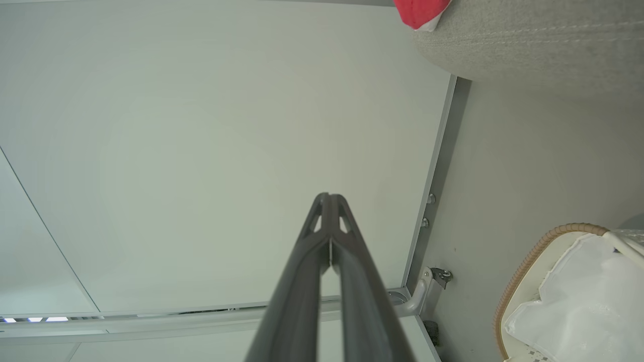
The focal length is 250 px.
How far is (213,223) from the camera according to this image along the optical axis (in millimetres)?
816

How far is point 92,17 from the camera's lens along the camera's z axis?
0.508 metres

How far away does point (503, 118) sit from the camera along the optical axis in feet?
1.963

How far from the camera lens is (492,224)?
646 mm

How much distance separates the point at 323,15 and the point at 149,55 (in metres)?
0.416

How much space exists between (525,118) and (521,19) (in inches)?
18.55

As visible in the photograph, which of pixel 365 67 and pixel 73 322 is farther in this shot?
pixel 73 322

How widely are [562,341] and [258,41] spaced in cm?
83.8

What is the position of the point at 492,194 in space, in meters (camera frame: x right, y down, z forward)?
(0.453, -0.013, 0.647)

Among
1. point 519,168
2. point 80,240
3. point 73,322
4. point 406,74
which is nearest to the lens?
point 519,168

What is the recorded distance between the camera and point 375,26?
568mm

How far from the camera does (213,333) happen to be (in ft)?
3.008

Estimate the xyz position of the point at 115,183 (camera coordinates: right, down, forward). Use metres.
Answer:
(-0.609, -0.047, 0.707)

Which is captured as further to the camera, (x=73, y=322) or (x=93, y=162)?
(x=73, y=322)

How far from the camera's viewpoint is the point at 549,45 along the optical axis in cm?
17.5

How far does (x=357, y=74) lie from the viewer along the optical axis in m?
0.620

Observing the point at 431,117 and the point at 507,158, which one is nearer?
the point at 507,158

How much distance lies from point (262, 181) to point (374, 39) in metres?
0.480

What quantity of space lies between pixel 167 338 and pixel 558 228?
3.843 feet

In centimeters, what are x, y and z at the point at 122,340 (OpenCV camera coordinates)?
(-74.4, 52.7, 87.9)

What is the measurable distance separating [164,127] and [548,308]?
91.6 cm

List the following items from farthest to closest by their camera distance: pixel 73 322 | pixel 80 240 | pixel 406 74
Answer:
pixel 73 322, pixel 80 240, pixel 406 74

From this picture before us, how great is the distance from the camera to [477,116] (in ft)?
2.264
